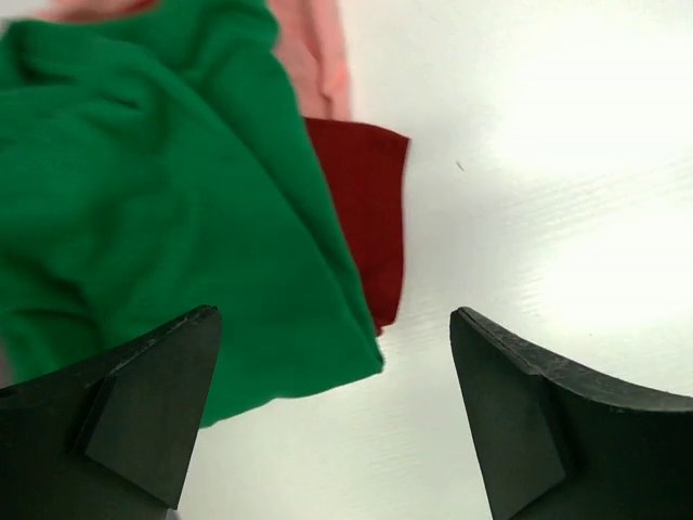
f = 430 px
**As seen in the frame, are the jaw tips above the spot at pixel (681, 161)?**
no

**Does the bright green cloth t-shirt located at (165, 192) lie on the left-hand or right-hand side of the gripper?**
left

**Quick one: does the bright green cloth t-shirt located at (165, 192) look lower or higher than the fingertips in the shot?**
higher

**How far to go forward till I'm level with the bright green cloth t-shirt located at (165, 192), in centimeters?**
about 6.9 centimeters

